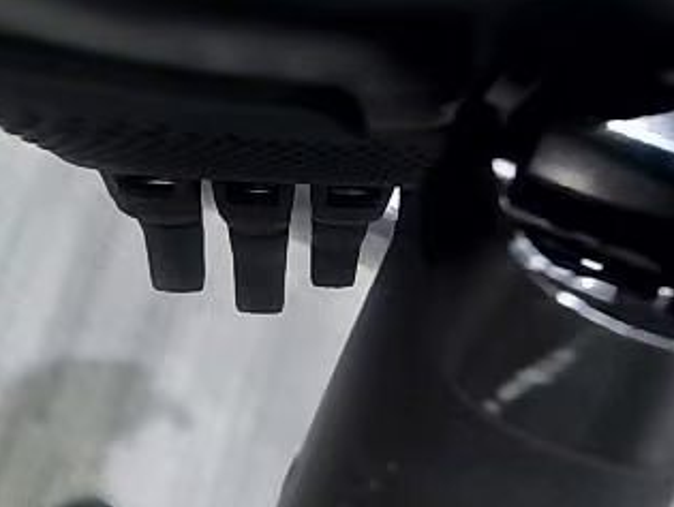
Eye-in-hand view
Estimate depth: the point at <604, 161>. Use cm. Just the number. 6.1
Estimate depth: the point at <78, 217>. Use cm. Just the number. 60.1
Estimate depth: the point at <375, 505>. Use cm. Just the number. 6.9
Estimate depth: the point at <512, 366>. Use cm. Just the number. 6.0
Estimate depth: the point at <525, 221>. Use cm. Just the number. 6.1
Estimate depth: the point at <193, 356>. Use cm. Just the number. 60.8
